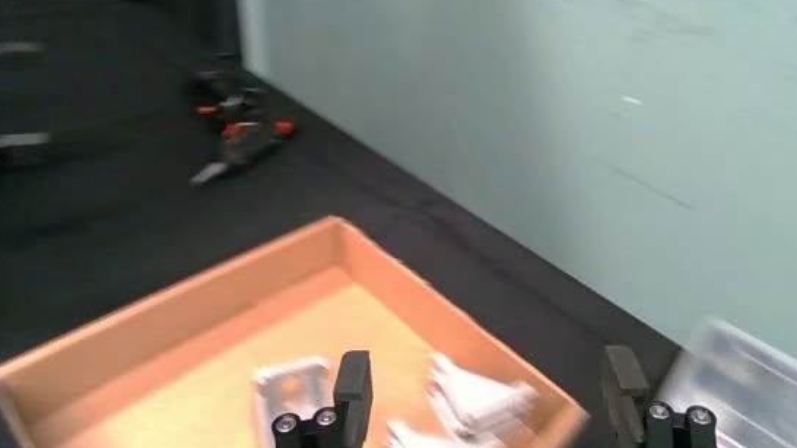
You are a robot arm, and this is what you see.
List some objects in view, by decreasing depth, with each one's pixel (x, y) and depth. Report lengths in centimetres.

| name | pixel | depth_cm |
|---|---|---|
| black and orange tool | [247, 124] | 50.0 |
| white folded cloth | [469, 404] | 29.1 |

